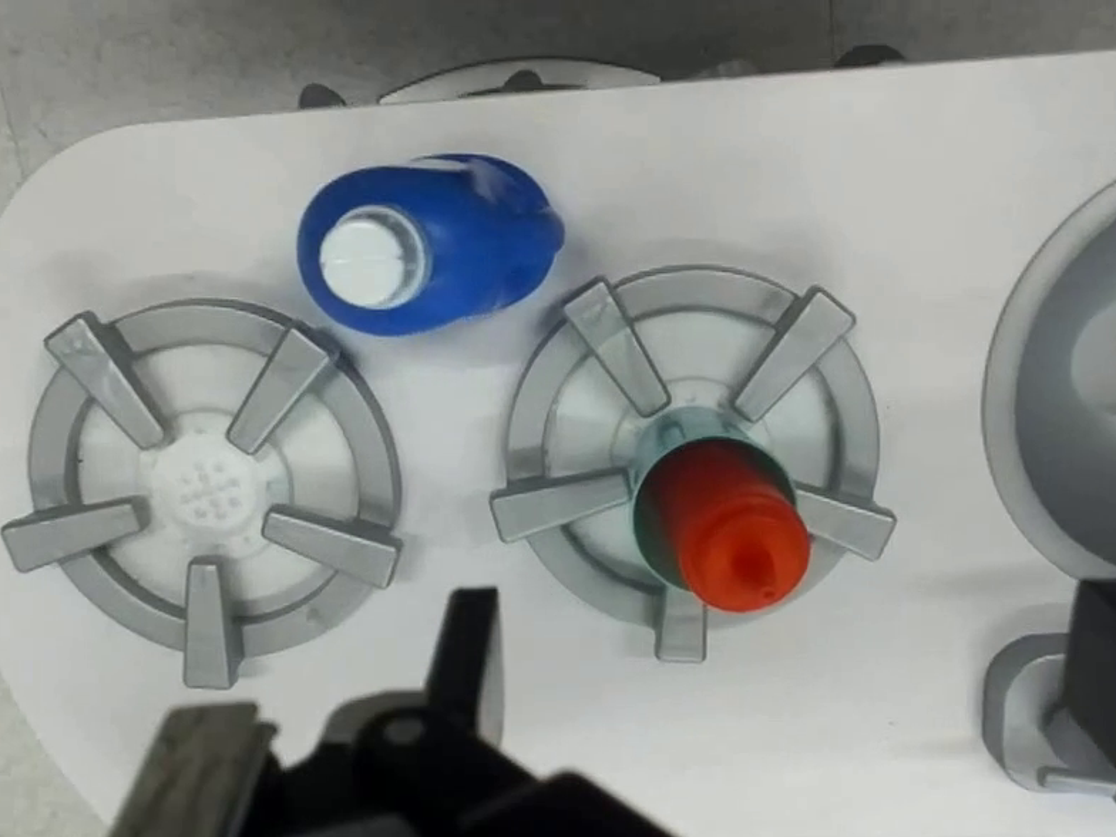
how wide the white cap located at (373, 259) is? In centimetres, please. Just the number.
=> 2.5
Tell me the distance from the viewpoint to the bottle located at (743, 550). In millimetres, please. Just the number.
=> 265
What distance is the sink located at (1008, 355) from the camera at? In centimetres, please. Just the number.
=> 36.6
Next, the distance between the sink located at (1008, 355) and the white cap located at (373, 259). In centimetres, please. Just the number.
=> 23.4
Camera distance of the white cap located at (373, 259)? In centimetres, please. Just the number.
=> 23.5
